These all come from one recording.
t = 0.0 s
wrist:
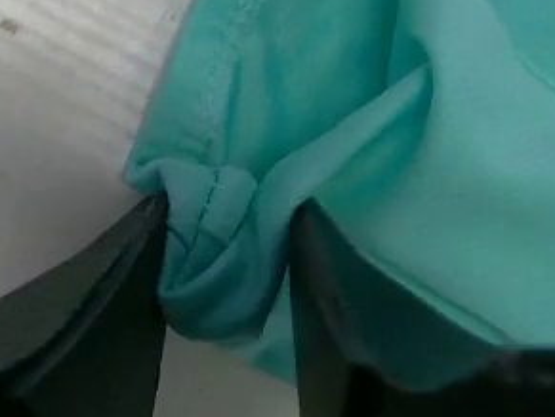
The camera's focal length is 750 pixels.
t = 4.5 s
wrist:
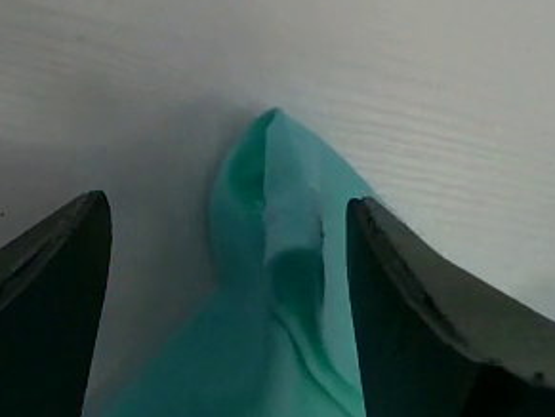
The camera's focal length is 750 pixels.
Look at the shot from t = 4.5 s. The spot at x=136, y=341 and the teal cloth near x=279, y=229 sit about 4.0cm from each other.
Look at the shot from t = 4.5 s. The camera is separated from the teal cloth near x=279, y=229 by 16.3cm.
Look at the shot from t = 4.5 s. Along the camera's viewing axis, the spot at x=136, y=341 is 16.7cm out.
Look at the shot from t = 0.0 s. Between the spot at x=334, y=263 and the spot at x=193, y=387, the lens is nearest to the spot at x=334, y=263.
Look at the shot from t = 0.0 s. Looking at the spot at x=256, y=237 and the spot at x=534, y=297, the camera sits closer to the spot at x=256, y=237.
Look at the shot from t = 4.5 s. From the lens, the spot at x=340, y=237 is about 17.5cm away.
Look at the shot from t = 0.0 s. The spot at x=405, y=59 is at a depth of 15.7cm.
